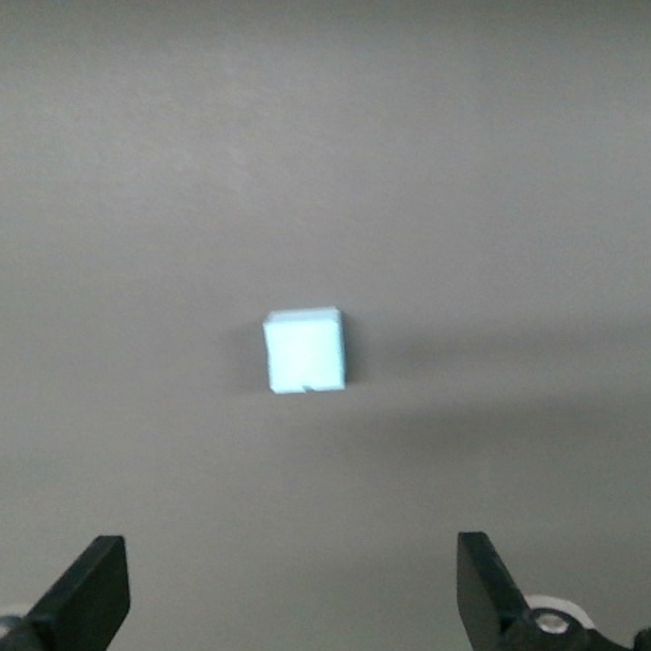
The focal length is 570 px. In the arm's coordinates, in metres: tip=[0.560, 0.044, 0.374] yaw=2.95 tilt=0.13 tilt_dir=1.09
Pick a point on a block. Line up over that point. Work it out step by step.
Block: pixel (304, 336)
Spot straight below the gripper: (331, 350)
Offset right in the image: about -0.023 m
Offset up in the image: about 0.012 m
Image right, in the arm's axes = (cos(yaw), sin(yaw)) = (cos(2.95), sin(2.95)) = (-0.982, 0.190)
Image up, in the arm's axes = (-sin(yaw), cos(yaw)) = (-0.190, -0.982)
Move = offset right * image right + offset up * image up = -0.023 * (-0.982, 0.190) + 0.012 * (-0.190, -0.982) = (0.020, -0.016) m
Goal = tip + move = (0.560, 0.044) + (0.020, -0.016) = (0.580, 0.028) m
Length of the move = sqrt(0.020^2 + (-0.016)^2) = 0.026 m
Lined up already (within 0.02 m)? 0.026 >= 0.02, so no
